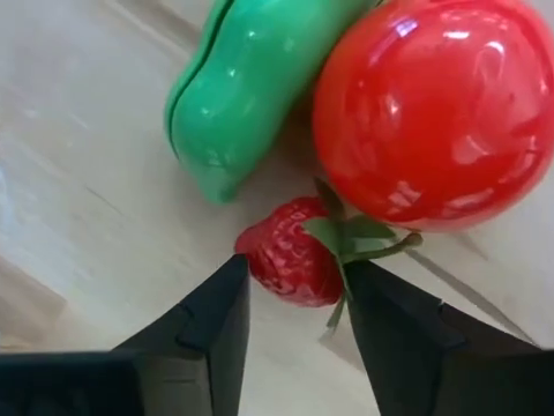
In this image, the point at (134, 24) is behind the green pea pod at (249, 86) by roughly 24 mm.
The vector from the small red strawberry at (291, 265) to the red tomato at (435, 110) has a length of 55 mm.
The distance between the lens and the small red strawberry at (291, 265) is 106 mm.
